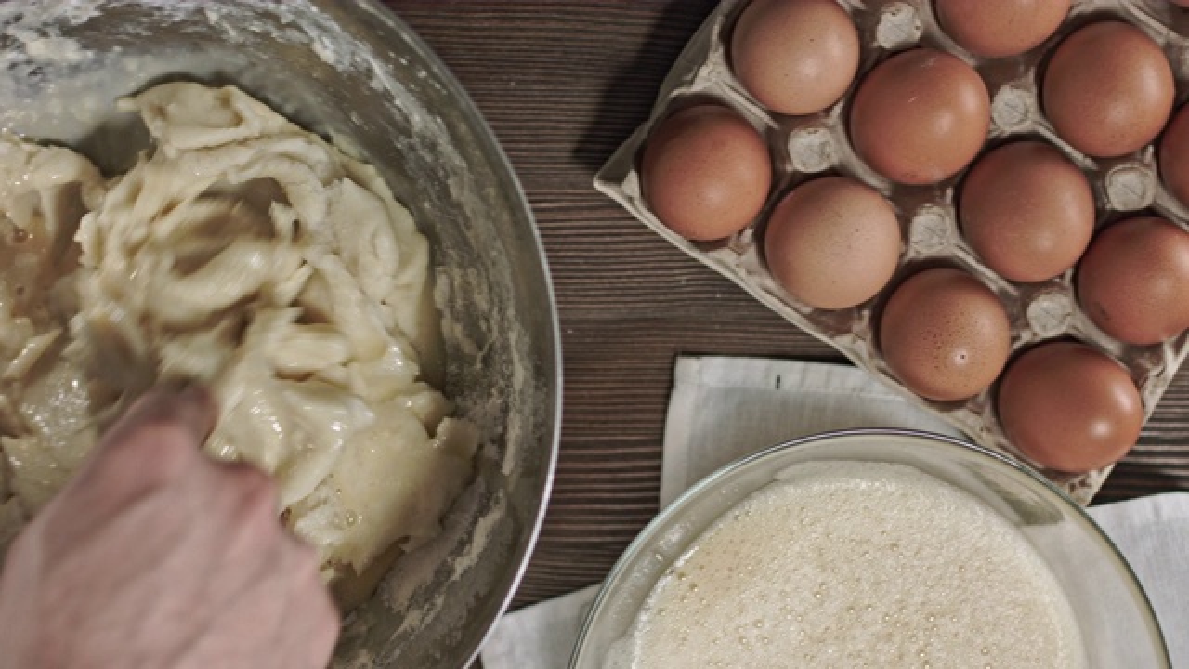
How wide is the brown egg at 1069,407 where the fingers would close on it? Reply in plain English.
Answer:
Roughly 4.7 centimetres.
